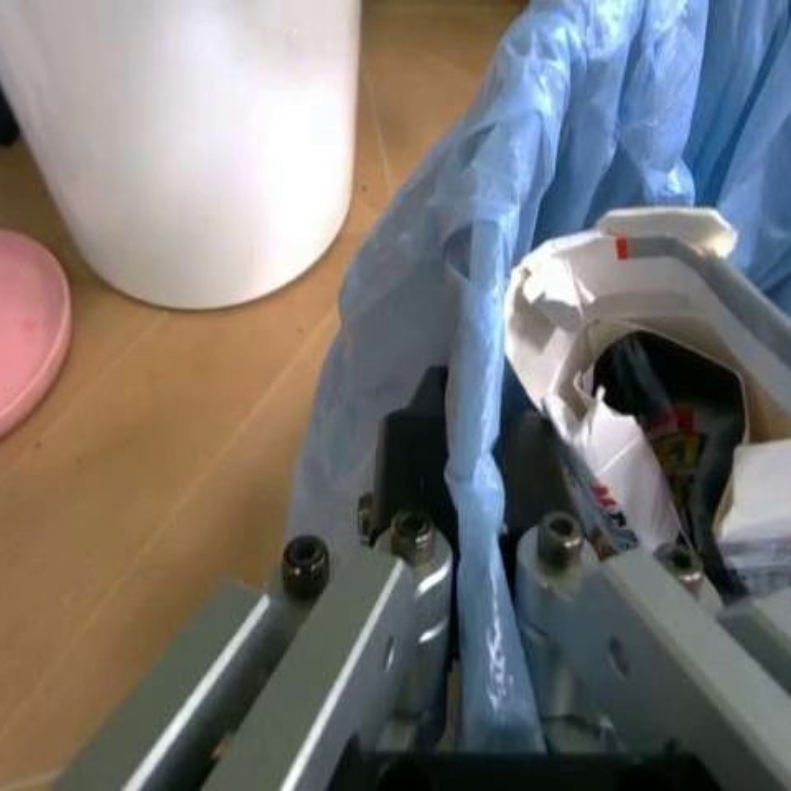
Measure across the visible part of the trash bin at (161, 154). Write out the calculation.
Actual size ≈ 30.5 cm
Endpoints: (33, 154), (351, 154)
Size in the image = 351 - 33 = 318 px
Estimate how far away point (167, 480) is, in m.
0.50
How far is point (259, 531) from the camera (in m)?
0.49
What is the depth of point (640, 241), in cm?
14.5
